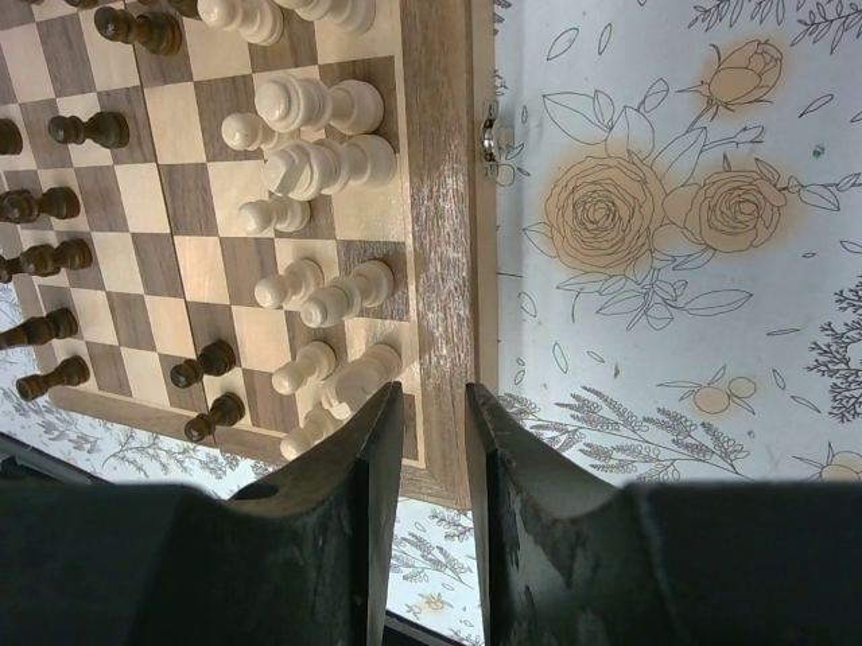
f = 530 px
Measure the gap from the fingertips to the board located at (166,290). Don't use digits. seven inches
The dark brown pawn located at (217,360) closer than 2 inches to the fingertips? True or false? false
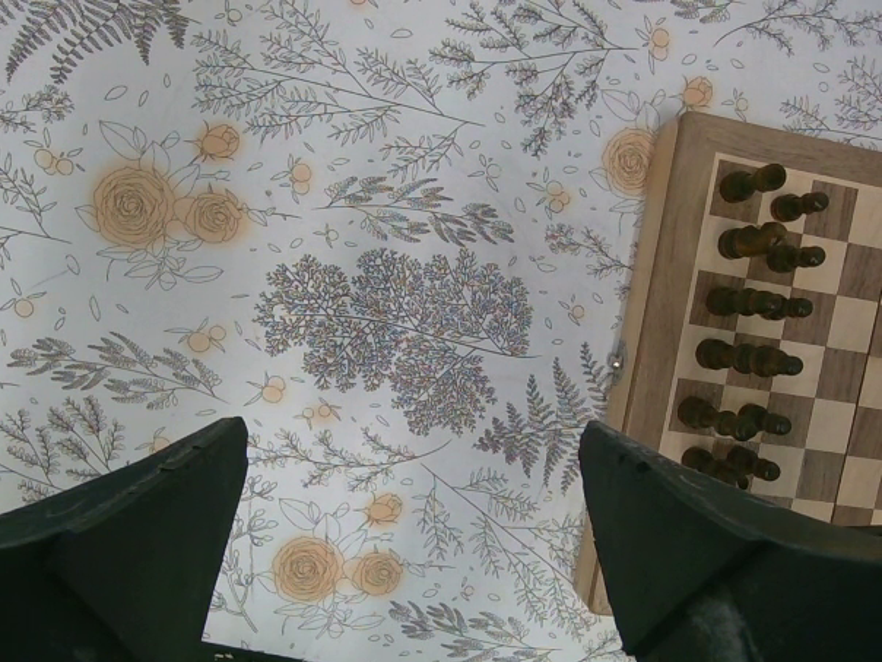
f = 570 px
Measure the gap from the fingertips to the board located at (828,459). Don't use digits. twelve inches
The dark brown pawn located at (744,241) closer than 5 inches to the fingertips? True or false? false
